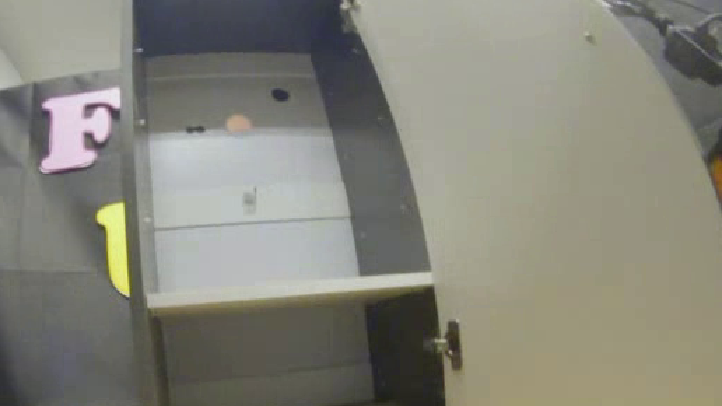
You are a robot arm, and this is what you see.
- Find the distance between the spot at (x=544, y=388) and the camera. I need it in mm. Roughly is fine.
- about 375 millimeters
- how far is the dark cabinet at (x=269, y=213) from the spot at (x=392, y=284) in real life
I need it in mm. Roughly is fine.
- about 361 millimeters
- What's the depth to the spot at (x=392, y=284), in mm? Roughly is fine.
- about 548 millimeters
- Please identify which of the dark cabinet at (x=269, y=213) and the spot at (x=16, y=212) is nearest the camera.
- the dark cabinet at (x=269, y=213)
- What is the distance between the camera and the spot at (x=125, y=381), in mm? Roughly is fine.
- about 854 millimeters
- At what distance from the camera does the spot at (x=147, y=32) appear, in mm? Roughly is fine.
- about 771 millimeters
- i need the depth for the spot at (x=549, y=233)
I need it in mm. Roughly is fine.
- about 406 millimeters
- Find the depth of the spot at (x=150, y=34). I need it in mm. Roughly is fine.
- about 780 millimeters
